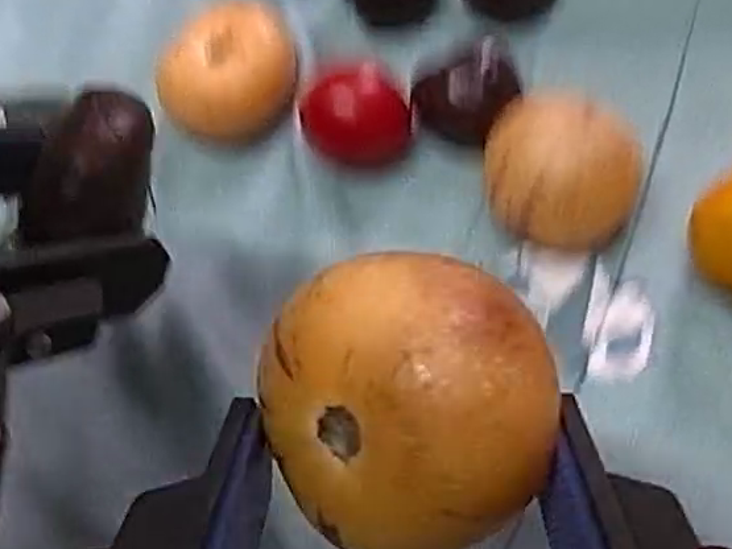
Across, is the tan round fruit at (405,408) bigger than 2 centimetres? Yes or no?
yes
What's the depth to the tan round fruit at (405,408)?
around 9.8 centimetres
